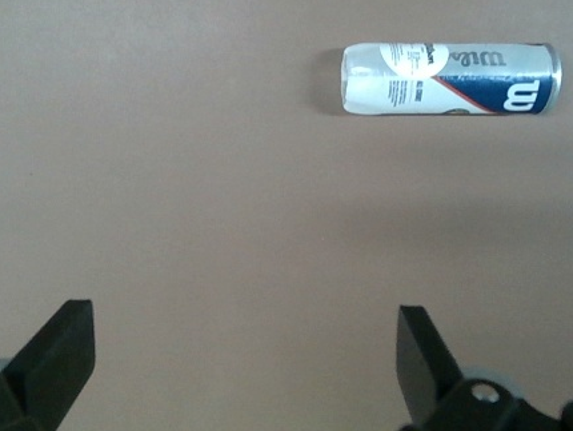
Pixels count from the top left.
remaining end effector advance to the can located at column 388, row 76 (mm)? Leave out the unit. 361
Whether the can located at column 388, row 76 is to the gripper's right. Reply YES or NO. YES.
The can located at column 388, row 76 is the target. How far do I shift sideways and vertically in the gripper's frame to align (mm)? right by 119, up by 93
